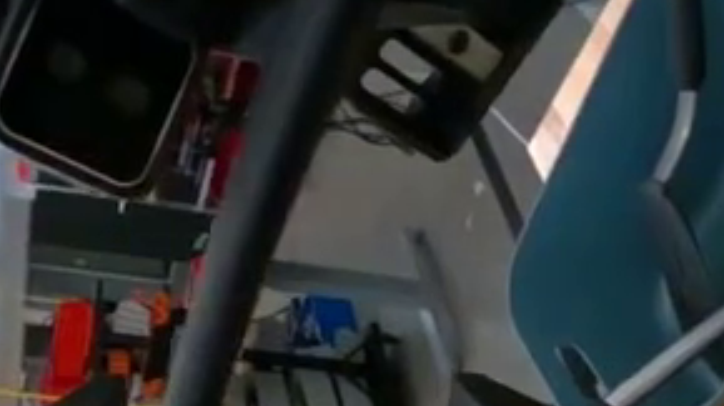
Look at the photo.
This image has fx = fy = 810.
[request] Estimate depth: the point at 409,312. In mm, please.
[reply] 3294 mm
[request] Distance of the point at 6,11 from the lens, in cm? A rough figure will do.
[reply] 18 cm
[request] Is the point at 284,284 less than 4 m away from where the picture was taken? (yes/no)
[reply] yes
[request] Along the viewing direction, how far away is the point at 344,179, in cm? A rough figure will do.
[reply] 436 cm
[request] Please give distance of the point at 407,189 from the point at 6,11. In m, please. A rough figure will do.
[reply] 3.39 m
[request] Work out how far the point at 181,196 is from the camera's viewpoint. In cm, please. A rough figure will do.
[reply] 558 cm
